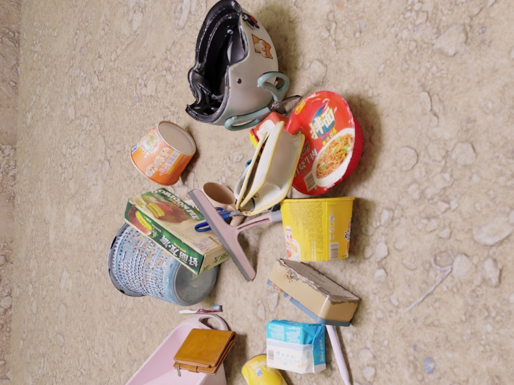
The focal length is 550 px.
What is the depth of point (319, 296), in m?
0.971
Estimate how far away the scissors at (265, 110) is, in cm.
109.9
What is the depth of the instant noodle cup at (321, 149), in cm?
102.2
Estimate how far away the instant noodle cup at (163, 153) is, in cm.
144.7
